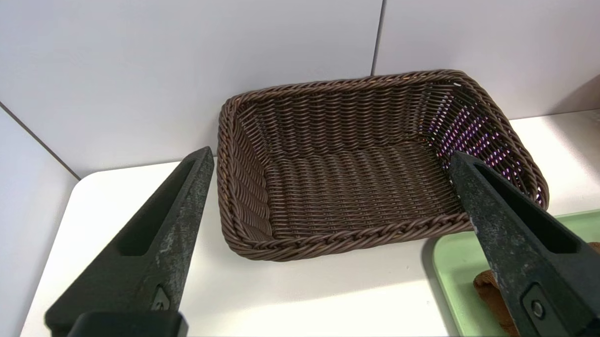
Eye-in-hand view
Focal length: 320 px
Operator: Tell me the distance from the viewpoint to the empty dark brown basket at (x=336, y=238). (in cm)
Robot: 26.1
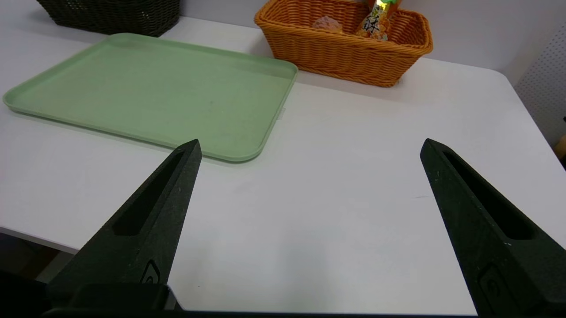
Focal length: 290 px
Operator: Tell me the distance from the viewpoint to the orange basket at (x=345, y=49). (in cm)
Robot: 46.4
